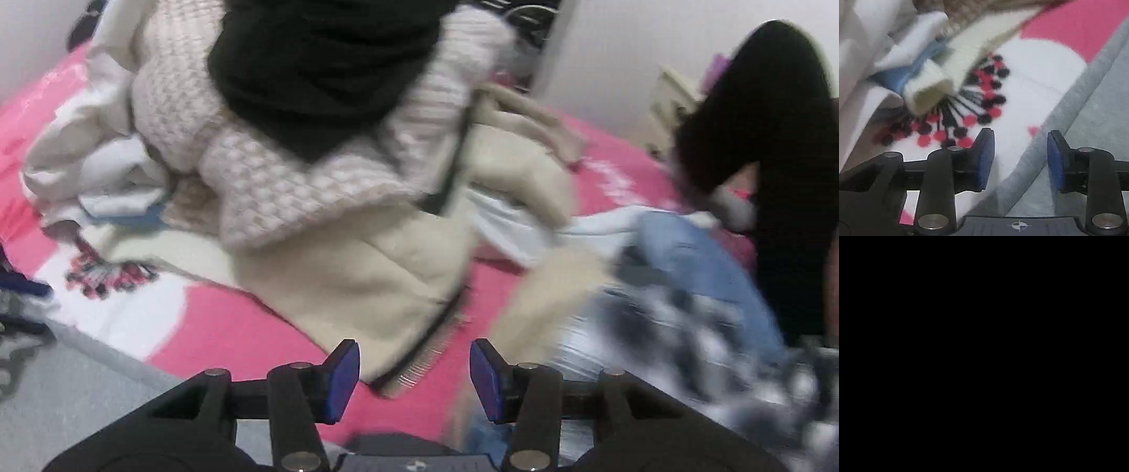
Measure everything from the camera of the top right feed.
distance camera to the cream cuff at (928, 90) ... 203 millimetres
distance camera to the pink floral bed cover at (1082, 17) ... 273 millimetres
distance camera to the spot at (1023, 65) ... 234 millimetres
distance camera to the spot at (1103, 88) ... 195 millimetres
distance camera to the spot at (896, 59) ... 192 millimetres
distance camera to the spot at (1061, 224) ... 66 millimetres
